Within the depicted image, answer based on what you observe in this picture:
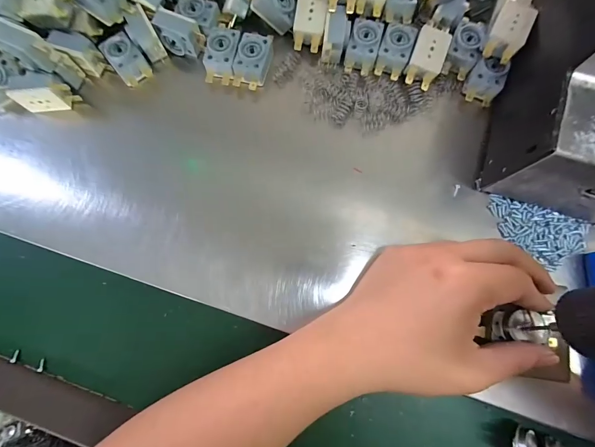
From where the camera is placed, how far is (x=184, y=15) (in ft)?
0.916

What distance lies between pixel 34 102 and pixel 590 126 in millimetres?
411

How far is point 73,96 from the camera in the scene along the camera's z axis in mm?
279

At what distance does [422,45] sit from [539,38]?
85 mm

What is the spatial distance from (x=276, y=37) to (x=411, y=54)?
127mm

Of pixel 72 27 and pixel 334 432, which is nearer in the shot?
pixel 334 432

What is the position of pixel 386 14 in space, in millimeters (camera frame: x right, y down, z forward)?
(80, -187, 281)

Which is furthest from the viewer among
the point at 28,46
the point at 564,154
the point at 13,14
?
the point at 13,14

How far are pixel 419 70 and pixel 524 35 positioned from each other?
0.079 meters

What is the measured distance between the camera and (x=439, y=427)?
0.247 m

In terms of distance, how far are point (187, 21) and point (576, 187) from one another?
325 millimetres

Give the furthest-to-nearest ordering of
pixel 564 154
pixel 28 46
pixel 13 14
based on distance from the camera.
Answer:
pixel 13 14 > pixel 28 46 > pixel 564 154

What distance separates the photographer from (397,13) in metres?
0.281

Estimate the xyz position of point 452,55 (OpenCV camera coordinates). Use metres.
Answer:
(0.135, -0.145, 0.274)

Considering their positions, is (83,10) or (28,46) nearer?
(28,46)

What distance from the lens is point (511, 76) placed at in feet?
0.874

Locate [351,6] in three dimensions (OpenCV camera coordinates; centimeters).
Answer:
(4.6, -18.3, 26.6)

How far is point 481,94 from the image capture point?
273 mm

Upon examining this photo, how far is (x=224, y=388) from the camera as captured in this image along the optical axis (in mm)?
203

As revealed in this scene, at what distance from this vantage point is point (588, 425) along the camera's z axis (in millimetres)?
244

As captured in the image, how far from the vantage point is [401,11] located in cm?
27.9

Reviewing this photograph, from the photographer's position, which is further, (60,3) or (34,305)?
(34,305)
